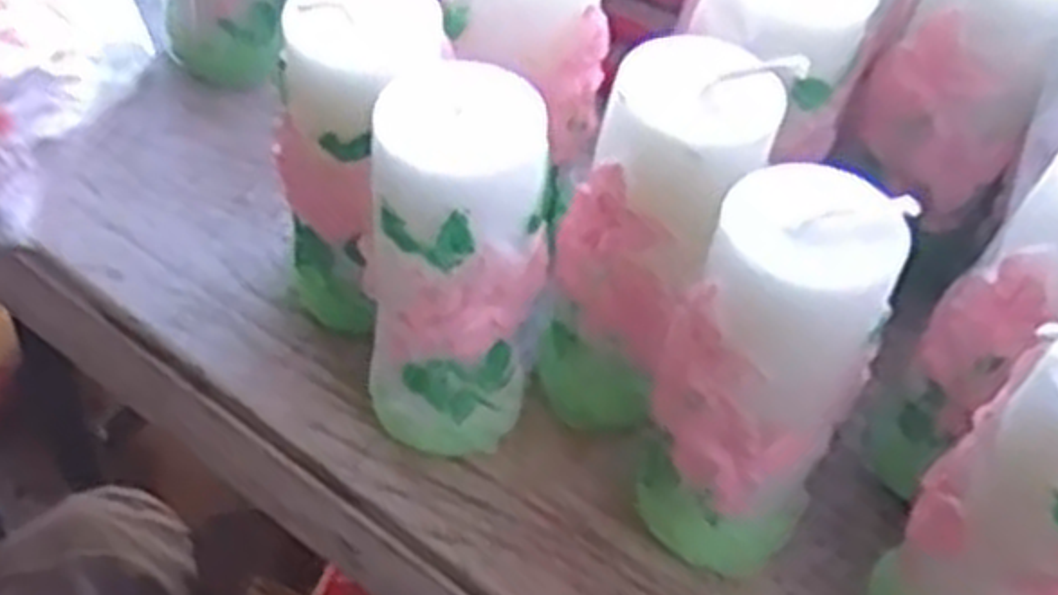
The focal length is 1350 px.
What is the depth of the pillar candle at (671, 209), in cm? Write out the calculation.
Edges: (724, 40), (564, 421)
True size ≈ 10.2 cm
Size in pixels = √((724 − 564)² + (421 − 40)²) = 413 px
Depth = focal length × true size ÷ size in pixels = 1350 × 10.2 ÷ 413 = 33.3 cm
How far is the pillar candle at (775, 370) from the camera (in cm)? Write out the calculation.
Edges: (843, 169), (684, 558)
True size ≈ 9.8 cm
Size in pixels = √((843 − 684)² + (558 − 169)²) = 420 px
Depth = focal length × true size ÷ size in pixels = 1350 × 9.8 ÷ 420 = 31.5 cm
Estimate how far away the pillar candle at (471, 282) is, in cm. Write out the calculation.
Edges: (466, 60), (453, 455)
True size ≈ 9.7 cm
Size in pixels = √((466 − 453)² + (455 − 60)²) = 395 px
Depth = focal length × true size ÷ size in pixels = 1350 × 9.7 ÷ 395 = 33.2 cm
